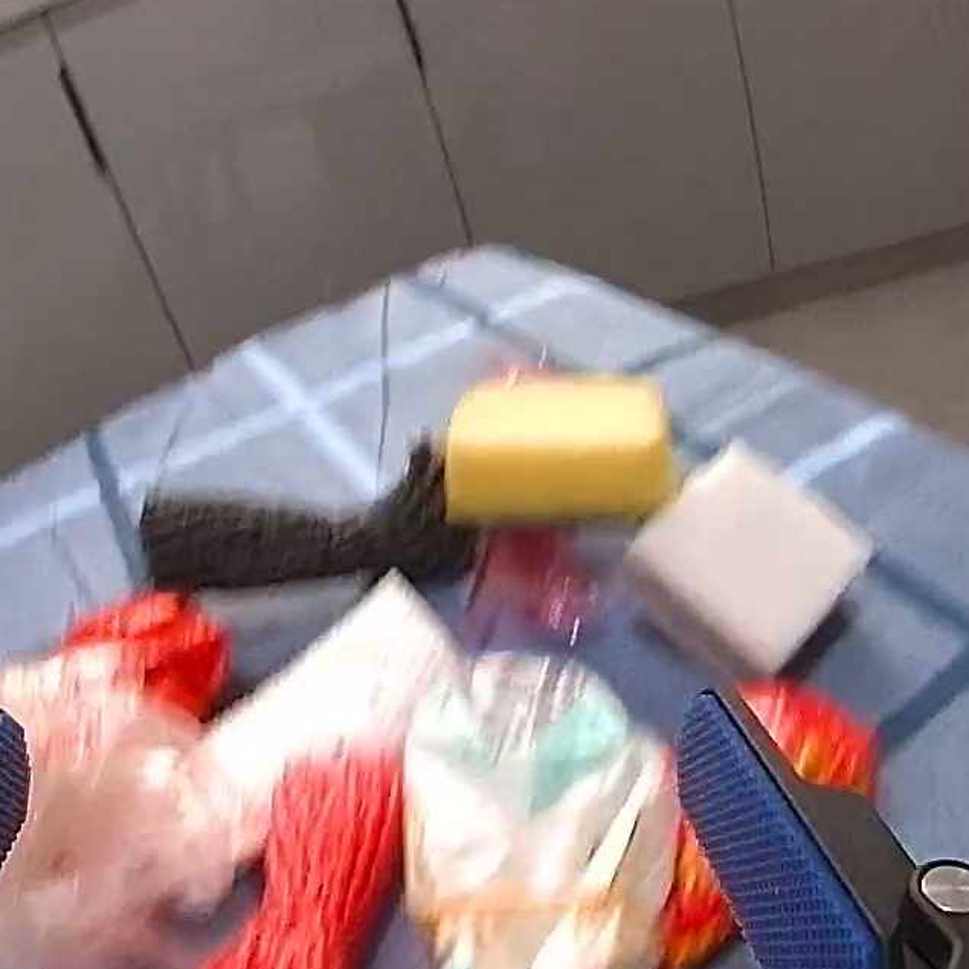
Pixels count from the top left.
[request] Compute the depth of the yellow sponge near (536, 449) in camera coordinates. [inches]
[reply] 10.8
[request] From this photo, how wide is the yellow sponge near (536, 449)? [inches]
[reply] 2.6
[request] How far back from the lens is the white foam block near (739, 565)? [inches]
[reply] 9.7
